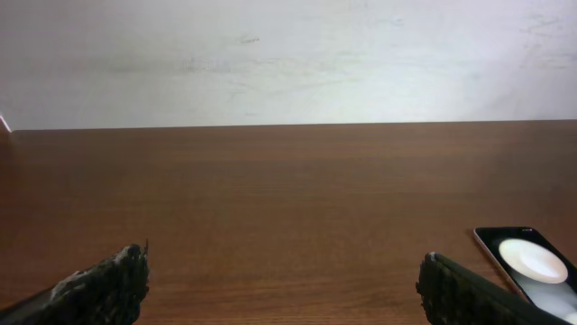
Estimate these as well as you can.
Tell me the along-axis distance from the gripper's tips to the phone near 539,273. about 14.1 cm
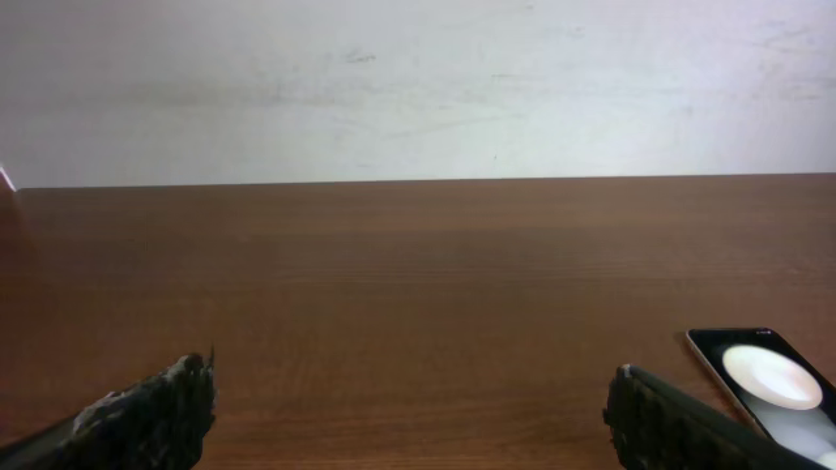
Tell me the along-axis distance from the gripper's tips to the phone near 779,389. about 14.6 cm
